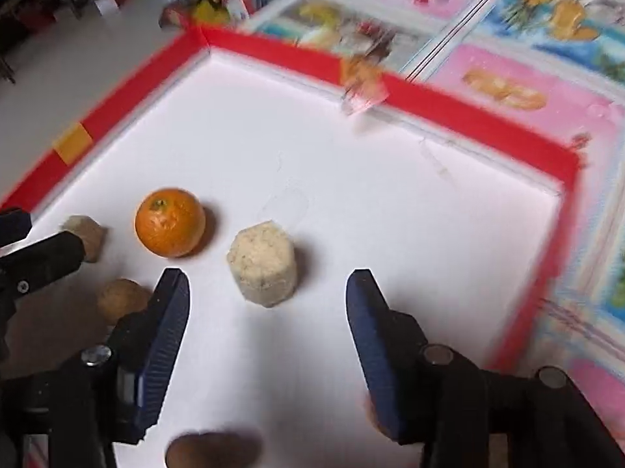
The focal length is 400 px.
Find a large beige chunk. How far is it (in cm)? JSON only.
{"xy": [263, 261], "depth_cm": 14.4}
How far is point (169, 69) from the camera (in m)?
0.273
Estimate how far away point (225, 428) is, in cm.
13.0
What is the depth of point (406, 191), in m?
0.176
